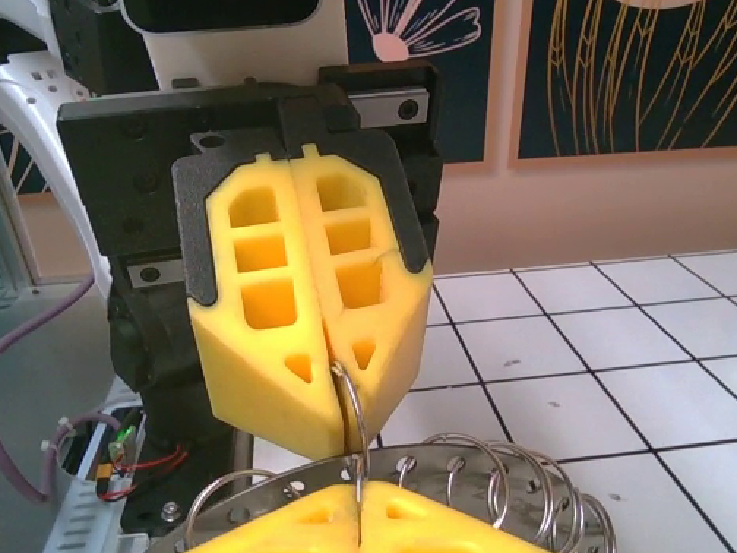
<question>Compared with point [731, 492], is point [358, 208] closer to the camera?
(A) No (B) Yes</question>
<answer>B</answer>
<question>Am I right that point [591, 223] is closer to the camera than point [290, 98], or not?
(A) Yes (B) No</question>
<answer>B</answer>
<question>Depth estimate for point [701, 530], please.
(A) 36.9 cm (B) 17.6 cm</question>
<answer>A</answer>
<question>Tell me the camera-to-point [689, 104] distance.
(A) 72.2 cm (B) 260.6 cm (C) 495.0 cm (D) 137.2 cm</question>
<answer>A</answer>
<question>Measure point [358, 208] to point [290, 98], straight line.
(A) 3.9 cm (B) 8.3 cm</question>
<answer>A</answer>
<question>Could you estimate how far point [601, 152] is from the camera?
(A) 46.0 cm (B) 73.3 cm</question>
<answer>B</answer>
